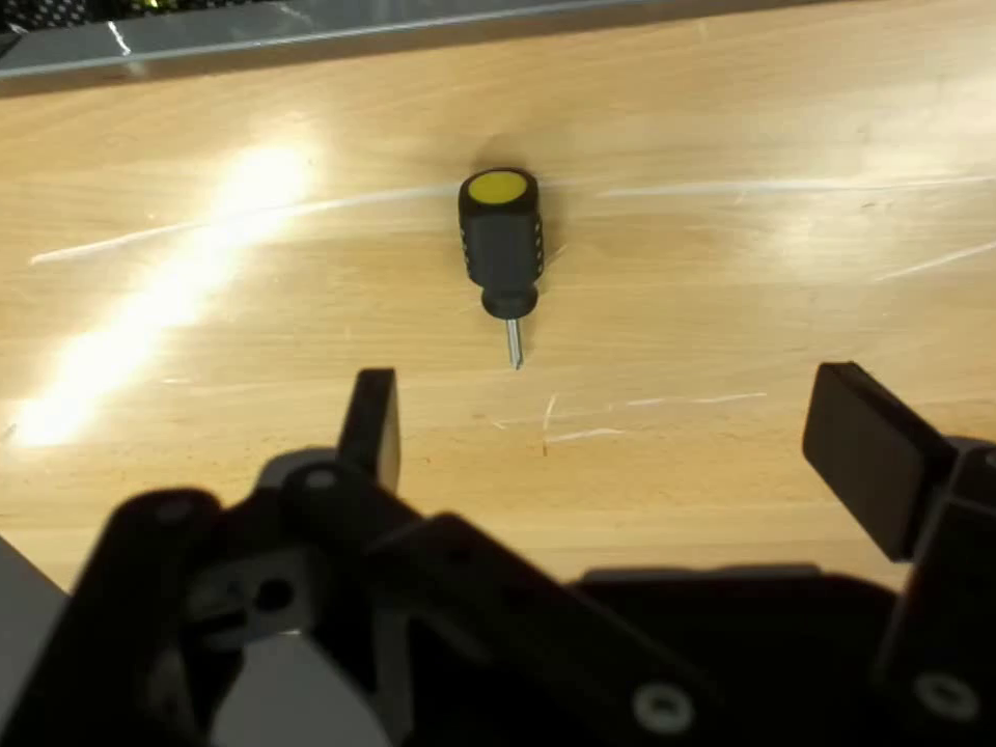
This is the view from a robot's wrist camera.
To pick up the screwdriver, how wide is it across? Reply in plain English.
Answer:
The physical width of the screwdriver comes out to 2.9 cm.
